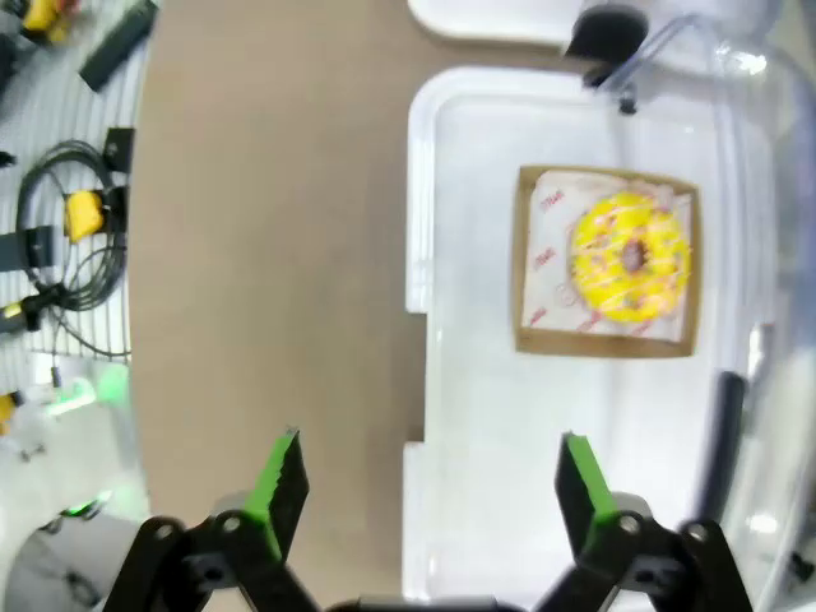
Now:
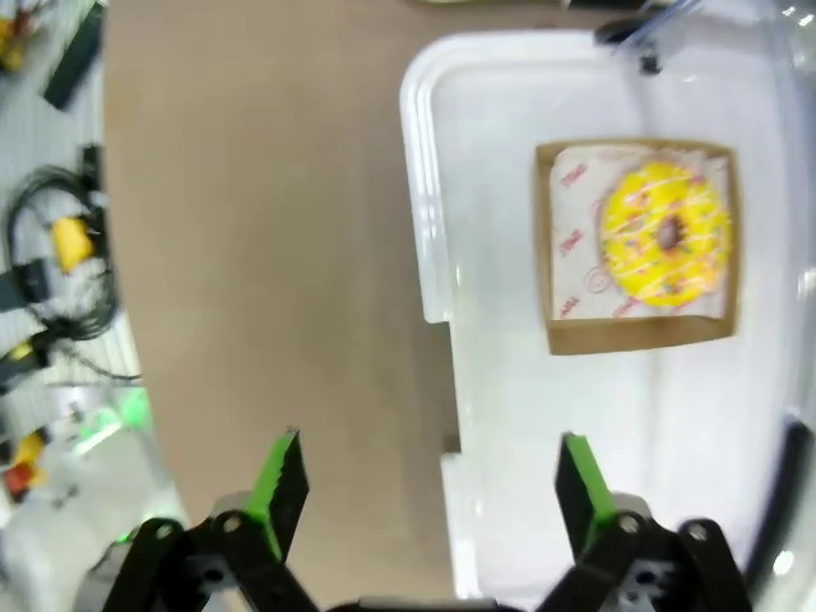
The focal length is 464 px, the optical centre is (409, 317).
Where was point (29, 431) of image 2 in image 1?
[4, 393]
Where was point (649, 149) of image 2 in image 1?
[621, 181]
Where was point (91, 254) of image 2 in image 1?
[99, 228]
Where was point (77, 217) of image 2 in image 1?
[93, 191]
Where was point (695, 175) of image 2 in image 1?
[661, 206]
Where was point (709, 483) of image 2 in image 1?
[662, 508]
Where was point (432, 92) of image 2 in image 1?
[437, 115]
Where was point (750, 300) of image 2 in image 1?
[708, 330]
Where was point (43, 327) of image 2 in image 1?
[36, 291]
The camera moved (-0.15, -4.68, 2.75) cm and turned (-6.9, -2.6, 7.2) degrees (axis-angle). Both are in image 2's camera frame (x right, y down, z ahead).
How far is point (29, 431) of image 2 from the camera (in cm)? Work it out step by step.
Same point in image 1: (4, 393)
Lens distortion: too large to triangulate
Depth ≈ 57.0 cm
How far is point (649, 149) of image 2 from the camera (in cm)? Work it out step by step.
Same point in image 1: (621, 181)
Lens distortion: too large to triangulate
Depth ≈ 25.6 cm
